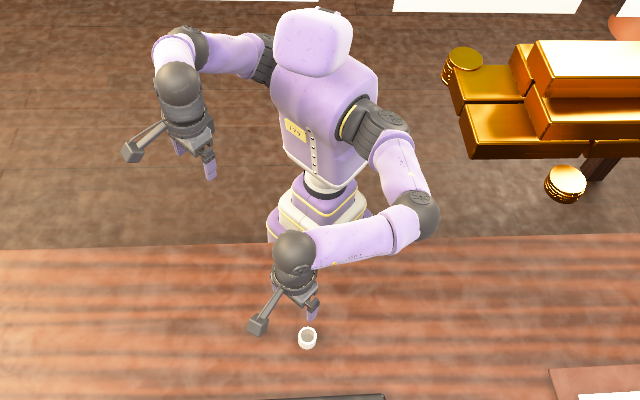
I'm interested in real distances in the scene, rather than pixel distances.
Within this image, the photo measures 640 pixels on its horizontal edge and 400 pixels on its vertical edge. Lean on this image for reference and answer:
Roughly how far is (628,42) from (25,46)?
2.684m

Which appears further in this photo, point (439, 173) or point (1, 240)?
point (439, 173)

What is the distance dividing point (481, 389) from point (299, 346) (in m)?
0.366

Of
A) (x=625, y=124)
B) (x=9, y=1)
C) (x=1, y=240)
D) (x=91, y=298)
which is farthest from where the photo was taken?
(x=9, y=1)

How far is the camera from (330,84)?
1001 mm

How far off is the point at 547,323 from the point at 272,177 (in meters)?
1.412

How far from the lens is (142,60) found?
103.78 inches

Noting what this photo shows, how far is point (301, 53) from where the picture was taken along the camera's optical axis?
0.834 m

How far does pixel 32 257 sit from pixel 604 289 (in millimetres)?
1256

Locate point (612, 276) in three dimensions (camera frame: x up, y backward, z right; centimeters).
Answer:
(-17.3, -116.7, 66.3)

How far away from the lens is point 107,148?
2.305 metres

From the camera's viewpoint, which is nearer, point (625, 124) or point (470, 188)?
point (625, 124)

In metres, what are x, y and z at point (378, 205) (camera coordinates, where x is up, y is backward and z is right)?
(-0.024, -2.219, 0.252)

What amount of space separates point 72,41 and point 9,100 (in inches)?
18.59

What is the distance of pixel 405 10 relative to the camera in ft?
5.615

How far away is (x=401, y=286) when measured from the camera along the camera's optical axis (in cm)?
112.2

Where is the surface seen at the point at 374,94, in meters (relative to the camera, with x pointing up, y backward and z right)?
(0.220, -1.072, 0.113)

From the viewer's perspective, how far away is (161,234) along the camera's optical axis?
2077 millimetres

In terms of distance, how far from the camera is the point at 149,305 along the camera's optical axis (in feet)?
3.489

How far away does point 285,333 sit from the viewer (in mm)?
1047

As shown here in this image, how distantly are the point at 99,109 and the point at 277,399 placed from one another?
1.941 meters

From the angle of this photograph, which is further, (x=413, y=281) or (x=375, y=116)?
(x=413, y=281)

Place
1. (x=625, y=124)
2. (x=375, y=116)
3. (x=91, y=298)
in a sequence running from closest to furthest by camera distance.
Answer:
1. (x=375, y=116)
2. (x=91, y=298)
3. (x=625, y=124)
